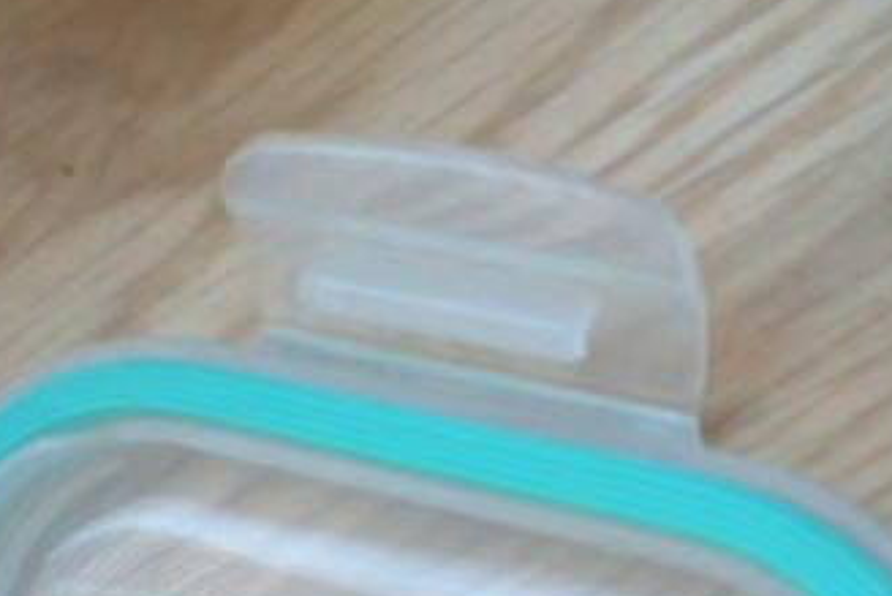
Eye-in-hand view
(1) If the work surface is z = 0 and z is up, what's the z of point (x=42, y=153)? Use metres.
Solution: It's 0.000 meters up.
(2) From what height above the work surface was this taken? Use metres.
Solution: The camera is at 0.162 meters.
